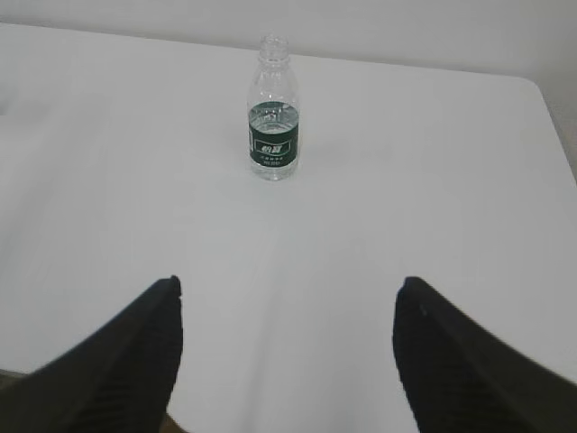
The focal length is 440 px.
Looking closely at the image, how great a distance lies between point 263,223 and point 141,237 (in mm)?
137

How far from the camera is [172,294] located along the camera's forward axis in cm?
10.6

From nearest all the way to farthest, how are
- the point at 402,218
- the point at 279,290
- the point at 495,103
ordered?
the point at 279,290 < the point at 402,218 < the point at 495,103

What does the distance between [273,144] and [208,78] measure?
24.9 cm

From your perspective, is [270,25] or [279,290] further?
[270,25]

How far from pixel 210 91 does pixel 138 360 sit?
2.063 feet

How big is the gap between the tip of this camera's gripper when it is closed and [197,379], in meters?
0.314

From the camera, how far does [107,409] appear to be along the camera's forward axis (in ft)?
0.237

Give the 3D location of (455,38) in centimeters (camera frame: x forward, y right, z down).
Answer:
(72.1, 26.7, -26.2)

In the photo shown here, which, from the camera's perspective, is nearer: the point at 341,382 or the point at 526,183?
the point at 341,382

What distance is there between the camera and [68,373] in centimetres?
7.3

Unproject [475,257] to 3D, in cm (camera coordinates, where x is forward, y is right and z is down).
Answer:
(49.1, 20.4, 6.3)

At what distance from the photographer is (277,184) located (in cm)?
55.6

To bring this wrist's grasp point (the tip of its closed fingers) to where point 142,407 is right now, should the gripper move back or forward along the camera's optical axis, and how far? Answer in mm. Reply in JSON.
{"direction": "back", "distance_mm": 31}

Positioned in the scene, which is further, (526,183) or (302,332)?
(526,183)

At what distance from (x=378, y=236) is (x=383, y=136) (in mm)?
179

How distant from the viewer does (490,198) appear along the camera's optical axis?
55.1cm

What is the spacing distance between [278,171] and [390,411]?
29.1cm

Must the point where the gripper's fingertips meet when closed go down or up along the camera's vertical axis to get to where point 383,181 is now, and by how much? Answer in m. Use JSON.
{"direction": "up", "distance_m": 0.049}

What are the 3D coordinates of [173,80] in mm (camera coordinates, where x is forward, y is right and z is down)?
(690, -182, -186)

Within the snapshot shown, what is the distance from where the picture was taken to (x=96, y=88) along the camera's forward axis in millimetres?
668

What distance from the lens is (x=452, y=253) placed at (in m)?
0.493

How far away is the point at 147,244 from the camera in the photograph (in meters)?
0.487

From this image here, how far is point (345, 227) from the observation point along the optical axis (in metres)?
0.513

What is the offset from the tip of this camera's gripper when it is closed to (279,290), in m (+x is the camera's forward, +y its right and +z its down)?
(0.334, -0.010, 0.067)

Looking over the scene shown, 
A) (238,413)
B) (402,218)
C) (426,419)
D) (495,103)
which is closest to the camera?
(426,419)

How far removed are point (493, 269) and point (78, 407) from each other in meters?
0.489
